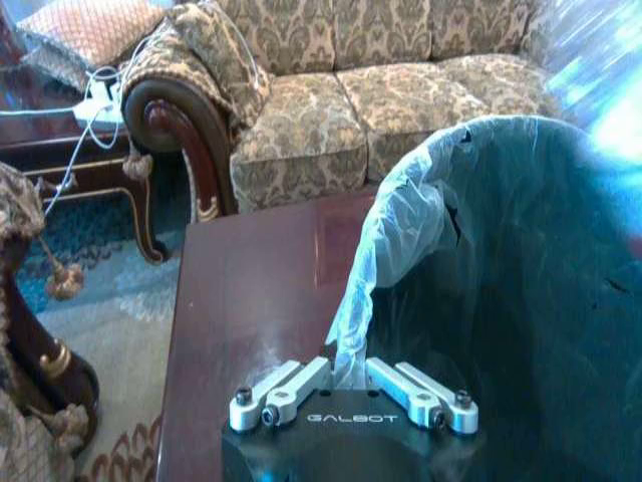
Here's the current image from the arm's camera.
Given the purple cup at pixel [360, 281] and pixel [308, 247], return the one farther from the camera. Not in the image
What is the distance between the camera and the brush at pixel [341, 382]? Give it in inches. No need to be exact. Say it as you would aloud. No brush visible
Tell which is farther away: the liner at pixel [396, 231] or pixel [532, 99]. Pixel [532, 99]
